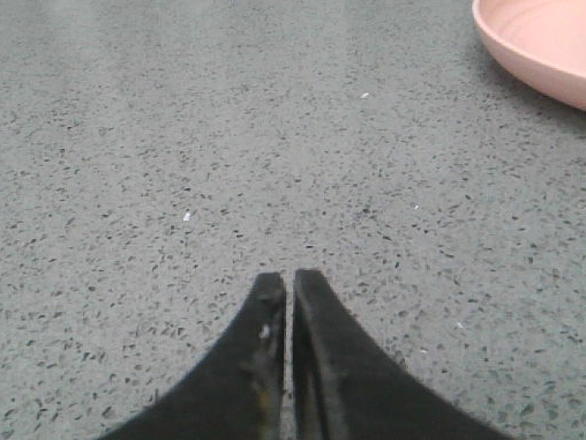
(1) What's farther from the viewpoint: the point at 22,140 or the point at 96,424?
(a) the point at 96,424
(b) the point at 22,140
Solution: b
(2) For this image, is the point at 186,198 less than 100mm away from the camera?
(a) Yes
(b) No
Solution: b
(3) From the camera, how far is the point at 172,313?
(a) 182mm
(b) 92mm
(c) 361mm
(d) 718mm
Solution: a
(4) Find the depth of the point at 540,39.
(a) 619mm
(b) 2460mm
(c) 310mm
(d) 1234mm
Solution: c
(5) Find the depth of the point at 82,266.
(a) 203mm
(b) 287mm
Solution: a
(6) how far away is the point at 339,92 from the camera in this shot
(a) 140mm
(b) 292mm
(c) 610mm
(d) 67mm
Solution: b
